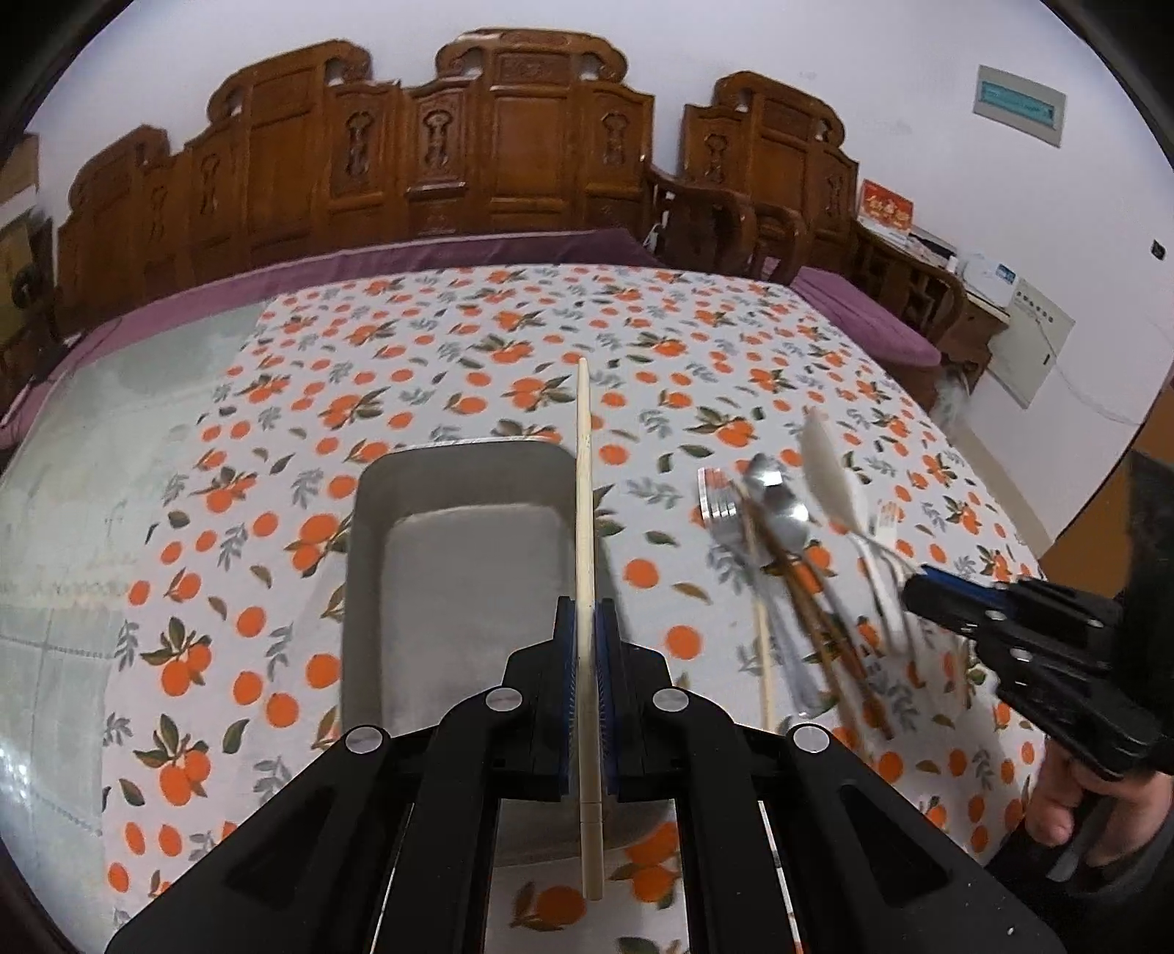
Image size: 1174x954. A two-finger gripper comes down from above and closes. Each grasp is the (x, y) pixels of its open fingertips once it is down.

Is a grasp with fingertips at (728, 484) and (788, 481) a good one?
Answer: Yes

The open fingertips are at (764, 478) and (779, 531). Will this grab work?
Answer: No

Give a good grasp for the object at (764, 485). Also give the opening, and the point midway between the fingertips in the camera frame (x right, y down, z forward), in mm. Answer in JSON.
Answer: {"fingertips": [[721, 495], [790, 476]], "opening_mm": 72, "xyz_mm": [129, -11, 323]}

